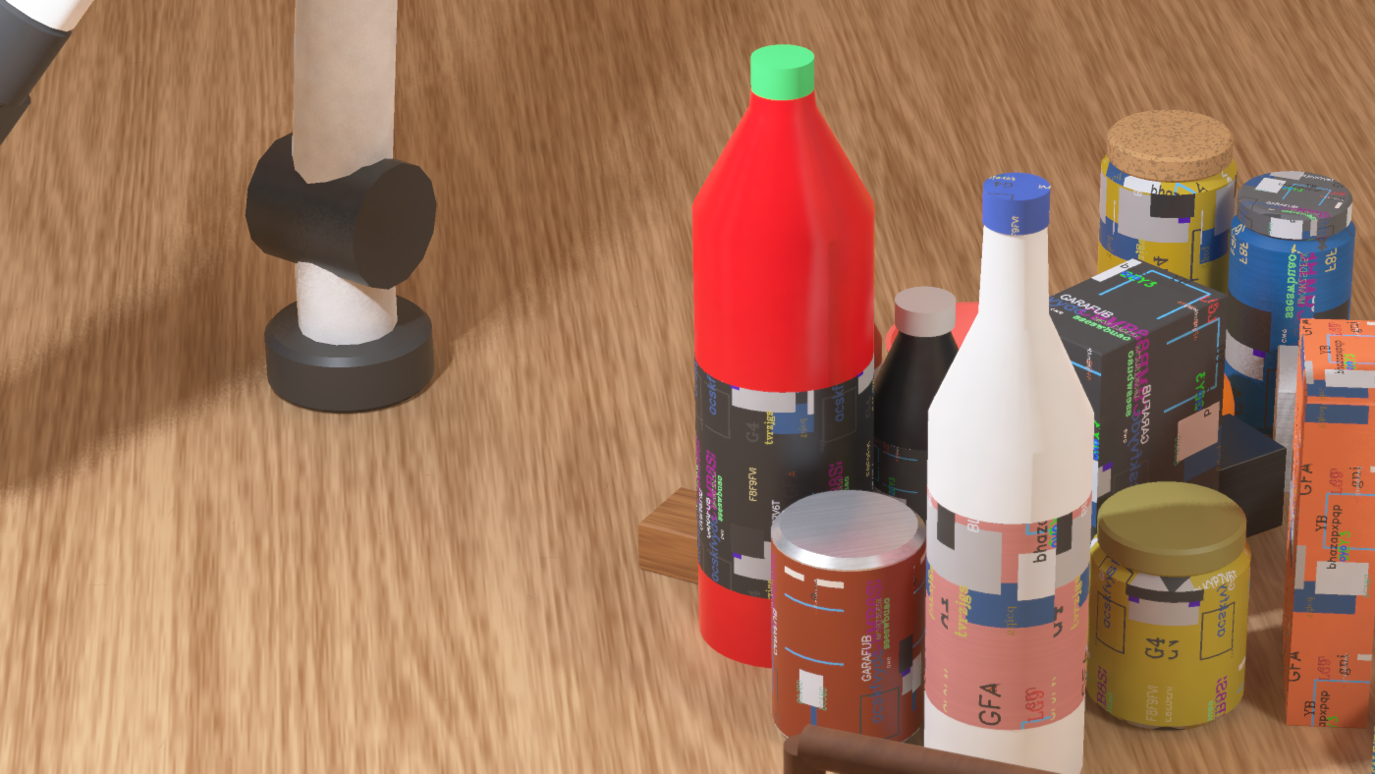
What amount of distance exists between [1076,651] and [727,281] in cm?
24.2

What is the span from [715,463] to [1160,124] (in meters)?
0.40

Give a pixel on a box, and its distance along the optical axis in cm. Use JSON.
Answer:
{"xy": [1331, 527], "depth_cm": 192.8}

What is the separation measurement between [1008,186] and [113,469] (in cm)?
62.9

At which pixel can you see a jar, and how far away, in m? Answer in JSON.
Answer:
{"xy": [1283, 278], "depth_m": 2.196}

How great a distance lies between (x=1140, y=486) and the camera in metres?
1.99

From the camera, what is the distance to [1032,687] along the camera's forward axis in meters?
1.90

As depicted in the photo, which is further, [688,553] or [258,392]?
[258,392]

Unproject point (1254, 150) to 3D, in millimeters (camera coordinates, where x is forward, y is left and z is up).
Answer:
(2586, -359, 149)

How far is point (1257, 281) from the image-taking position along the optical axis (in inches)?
86.78

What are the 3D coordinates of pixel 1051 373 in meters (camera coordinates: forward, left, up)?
(1.842, -0.164, 0.006)

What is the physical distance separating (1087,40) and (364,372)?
0.69 metres

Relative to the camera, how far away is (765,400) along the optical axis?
1.97 metres

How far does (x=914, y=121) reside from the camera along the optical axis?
8.648 feet

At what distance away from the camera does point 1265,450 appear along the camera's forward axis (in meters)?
2.13

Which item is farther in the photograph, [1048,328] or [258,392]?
[258,392]

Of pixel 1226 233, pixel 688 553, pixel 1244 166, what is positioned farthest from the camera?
pixel 1244 166

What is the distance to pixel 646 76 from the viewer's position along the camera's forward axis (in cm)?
270.9

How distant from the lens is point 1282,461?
84.12 inches
